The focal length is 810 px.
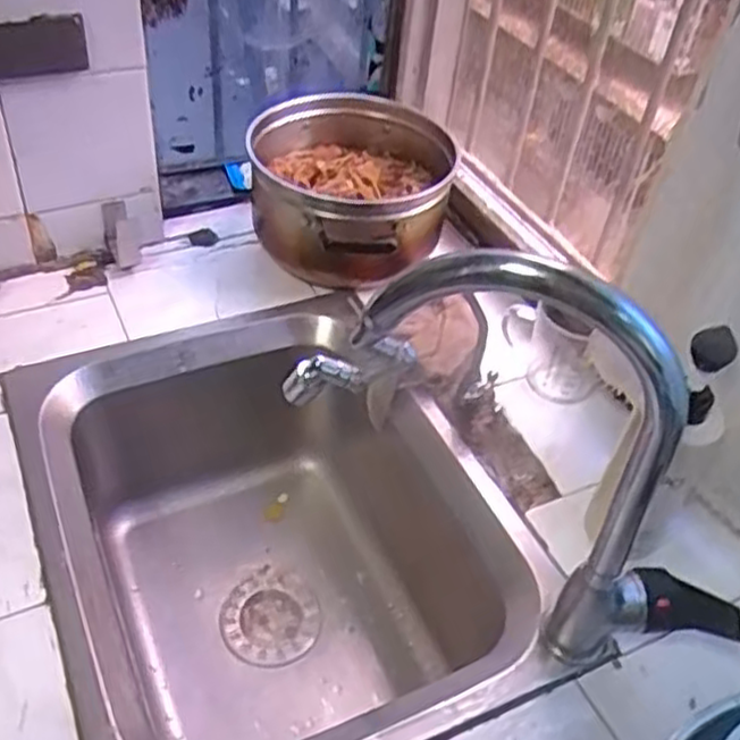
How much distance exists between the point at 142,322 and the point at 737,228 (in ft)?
1.965

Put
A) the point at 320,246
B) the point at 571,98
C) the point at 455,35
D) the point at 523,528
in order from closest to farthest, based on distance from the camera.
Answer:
the point at 523,528, the point at 320,246, the point at 571,98, the point at 455,35

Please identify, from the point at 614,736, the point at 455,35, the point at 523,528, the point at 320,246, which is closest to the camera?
the point at 614,736

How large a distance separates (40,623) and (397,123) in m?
0.697

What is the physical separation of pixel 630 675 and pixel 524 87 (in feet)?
2.307

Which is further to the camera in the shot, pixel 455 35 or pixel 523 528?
pixel 455 35

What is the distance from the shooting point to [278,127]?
96.5 centimetres

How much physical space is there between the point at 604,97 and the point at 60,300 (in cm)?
68.5

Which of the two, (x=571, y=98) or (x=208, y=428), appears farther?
(x=571, y=98)

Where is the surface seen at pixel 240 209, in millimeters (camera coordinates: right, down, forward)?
(-170, -210, 1043)

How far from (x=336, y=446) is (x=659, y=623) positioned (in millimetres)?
491

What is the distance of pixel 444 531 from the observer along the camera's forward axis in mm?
1060

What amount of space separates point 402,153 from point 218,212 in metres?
0.250

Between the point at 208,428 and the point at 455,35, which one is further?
the point at 455,35

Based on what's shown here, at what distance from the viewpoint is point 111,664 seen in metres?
0.610

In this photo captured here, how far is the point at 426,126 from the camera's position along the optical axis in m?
1.006

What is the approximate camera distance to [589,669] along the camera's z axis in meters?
0.638

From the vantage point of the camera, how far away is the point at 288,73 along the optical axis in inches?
44.88

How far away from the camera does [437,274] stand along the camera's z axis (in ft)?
1.499

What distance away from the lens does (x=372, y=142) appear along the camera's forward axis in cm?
101.9

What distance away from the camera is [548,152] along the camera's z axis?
1068 mm

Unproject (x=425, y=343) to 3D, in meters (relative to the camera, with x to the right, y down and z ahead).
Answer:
(0.058, -0.029, 0.861)

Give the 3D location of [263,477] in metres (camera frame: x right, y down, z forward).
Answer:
(-0.129, 0.130, 0.975)
